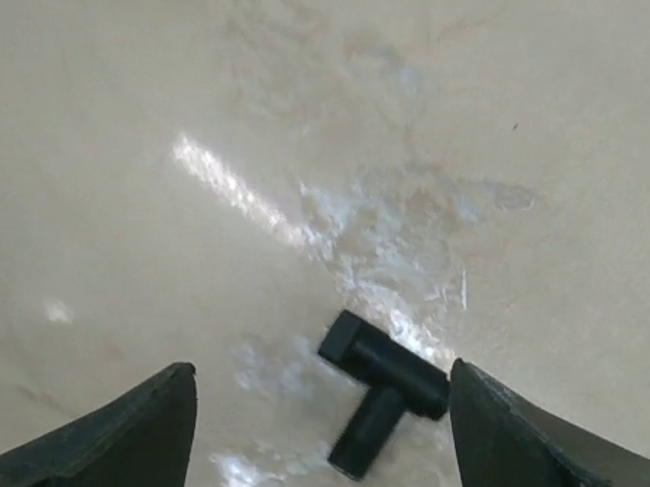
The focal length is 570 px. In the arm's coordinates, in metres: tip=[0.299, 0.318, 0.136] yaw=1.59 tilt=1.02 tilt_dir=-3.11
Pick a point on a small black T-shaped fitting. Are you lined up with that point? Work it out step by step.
Small black T-shaped fitting: pixel (404, 381)
Spot straight below the gripper: (330, 379)
Error right in the picture ≈ 0.034 m
Error up in the picture ≈ -0.002 m
Picture right, in the arm's axes = (cos(yaw), sin(yaw)) = (cos(1.59), sin(1.59)) = (-0.019, 1.000)
Picture up, in the arm's axes = (-sin(yaw), cos(yaw)) = (-1.000, -0.019)
Move = error right · picture right + error up · picture up = 0.034 · (-0.019, 1.000) + (-0.002) · (-1.000, -0.019) = (0.001, 0.034) m
New position = tip + move = (0.299, 0.318) + (0.001, 0.034) = (0.300, 0.352) m
Length of the move = √(0.001² + 0.034²) = 0.034 m
Lined up (within 0.02 m)? 0.034 ≥ 0.02, so no
